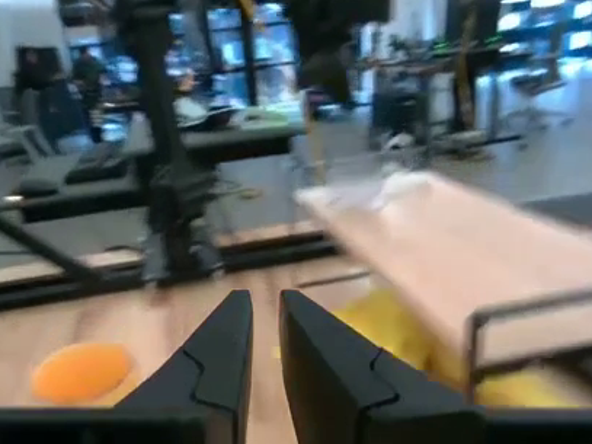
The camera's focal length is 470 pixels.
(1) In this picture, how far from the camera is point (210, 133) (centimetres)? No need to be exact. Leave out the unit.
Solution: 119
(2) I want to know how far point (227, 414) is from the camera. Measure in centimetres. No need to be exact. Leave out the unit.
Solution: 6
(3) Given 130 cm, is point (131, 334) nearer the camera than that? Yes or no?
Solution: Yes
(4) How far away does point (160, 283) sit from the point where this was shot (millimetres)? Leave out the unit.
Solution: 718
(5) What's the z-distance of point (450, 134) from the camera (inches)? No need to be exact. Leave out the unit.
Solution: 170
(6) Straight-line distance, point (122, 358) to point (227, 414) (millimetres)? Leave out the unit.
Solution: 366
